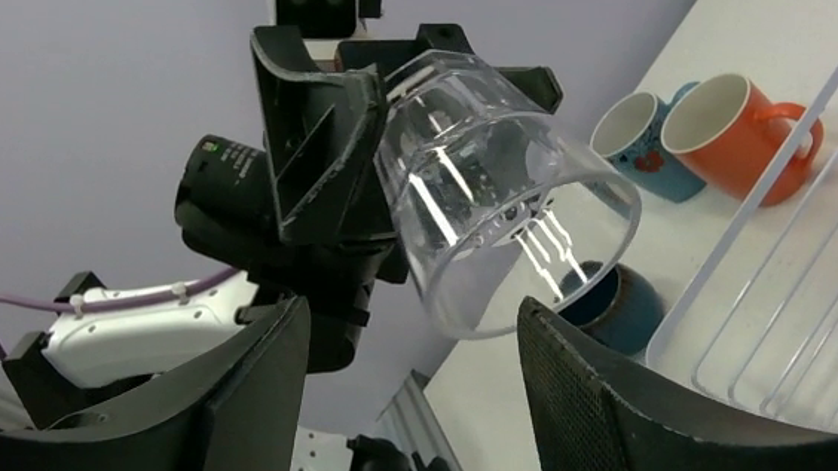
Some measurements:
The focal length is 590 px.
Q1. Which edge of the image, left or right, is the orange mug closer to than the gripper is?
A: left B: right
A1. B

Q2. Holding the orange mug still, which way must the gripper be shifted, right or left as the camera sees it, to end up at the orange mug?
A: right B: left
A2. A

